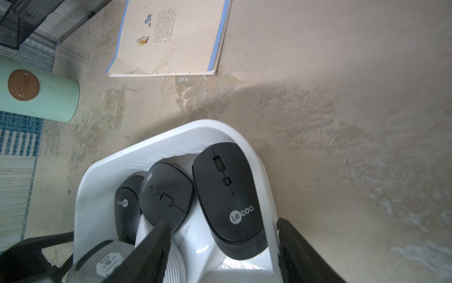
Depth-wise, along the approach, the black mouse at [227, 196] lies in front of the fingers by 3.6 centimeters.
